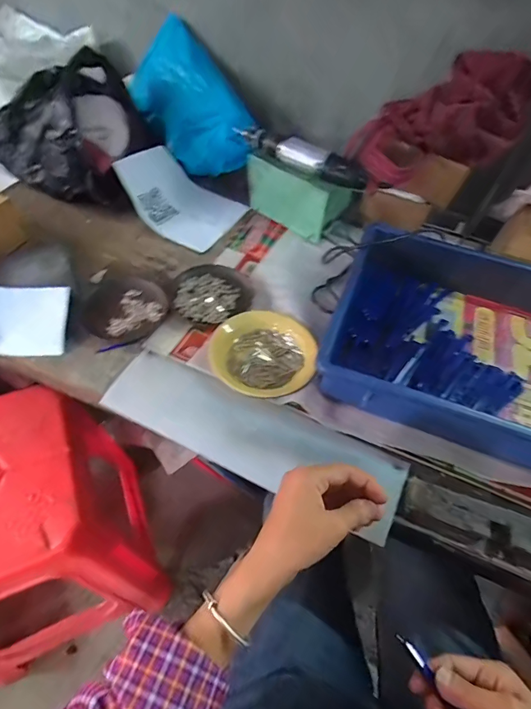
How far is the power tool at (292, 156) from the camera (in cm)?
58.9
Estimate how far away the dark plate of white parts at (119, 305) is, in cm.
53.3
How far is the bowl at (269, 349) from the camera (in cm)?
50.8
